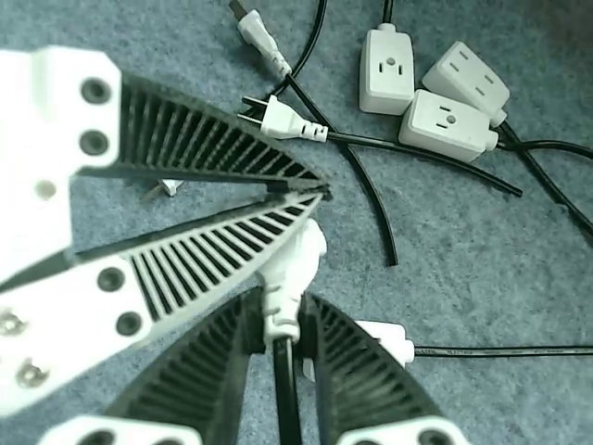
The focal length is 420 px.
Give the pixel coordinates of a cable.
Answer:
[381,338]

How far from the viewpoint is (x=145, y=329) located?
0.086m

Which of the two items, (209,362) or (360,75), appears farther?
(360,75)

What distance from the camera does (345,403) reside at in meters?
0.079

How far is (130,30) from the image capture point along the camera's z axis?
0.247 metres

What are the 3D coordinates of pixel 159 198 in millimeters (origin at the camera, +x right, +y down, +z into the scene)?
(-79, -13, 224)

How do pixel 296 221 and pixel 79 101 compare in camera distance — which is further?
pixel 296 221

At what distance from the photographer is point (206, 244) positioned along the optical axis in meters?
0.102

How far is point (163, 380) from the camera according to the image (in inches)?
3.23

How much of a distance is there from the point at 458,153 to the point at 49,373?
232 millimetres

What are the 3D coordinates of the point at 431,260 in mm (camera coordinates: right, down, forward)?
(72, 21, 242)

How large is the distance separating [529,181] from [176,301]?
0.246 m

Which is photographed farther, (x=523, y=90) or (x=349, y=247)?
(x=523, y=90)

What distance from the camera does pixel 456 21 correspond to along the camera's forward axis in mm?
292

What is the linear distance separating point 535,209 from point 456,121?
77 mm

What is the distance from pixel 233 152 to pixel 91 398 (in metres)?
0.153

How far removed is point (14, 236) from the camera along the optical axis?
0.071m

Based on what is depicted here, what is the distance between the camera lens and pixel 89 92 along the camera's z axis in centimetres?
8.2
